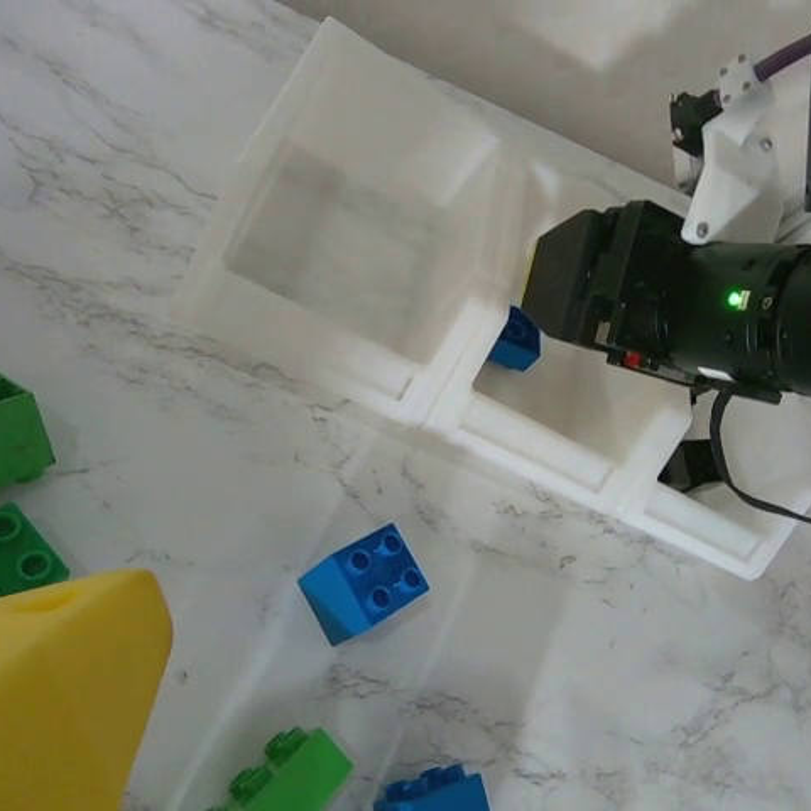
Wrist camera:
Would at least one of these be false in the camera view: 'the green brick at pixel <304, 769> is left of the gripper', 'the gripper is right of the green brick at pixel <304, 769>'?
No.
Gripper shoves the green lego at pixel <0, 438> sideways, camera view: which way does it go, left or right?
Left.
To push the green lego at pixel <0, 438> off the farther of the photo's left and right edges, which side of it do I poke, right or left?
Left.
